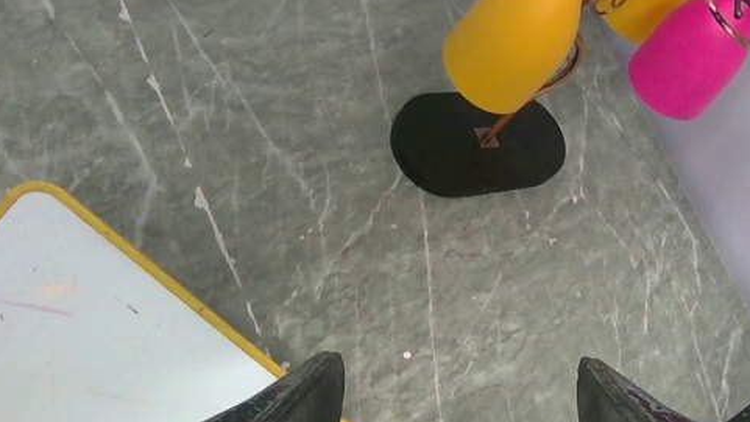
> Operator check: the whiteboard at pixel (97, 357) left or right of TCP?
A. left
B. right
A.
